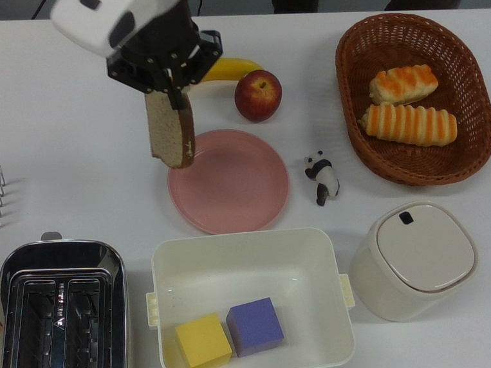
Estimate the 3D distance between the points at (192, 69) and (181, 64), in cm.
3.8
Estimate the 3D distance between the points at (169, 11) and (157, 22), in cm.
1.5
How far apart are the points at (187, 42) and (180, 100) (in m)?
0.093
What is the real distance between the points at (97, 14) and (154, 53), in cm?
8.9
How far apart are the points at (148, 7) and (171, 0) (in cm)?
2.6
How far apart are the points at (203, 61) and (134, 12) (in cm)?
13.9
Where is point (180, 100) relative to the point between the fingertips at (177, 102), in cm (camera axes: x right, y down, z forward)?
0.3, 0.2, -2.3
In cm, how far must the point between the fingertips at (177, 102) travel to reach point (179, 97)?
2.6
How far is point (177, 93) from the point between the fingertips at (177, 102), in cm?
3.3
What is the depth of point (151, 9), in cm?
49.9
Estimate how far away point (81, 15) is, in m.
0.490
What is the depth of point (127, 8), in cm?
48.2
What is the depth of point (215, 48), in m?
0.604
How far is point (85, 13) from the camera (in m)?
0.489
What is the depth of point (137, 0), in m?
0.483
